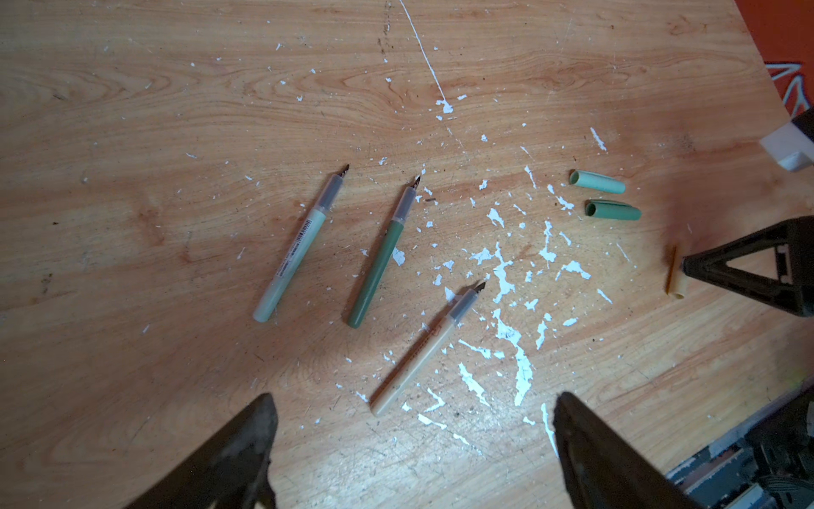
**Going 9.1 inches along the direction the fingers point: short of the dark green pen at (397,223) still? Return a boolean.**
false

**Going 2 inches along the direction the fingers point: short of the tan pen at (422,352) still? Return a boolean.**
true

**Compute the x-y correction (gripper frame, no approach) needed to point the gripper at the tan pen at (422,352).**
right by 0.3 inches, down by 2.8 inches

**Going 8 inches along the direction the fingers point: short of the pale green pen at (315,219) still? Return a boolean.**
false

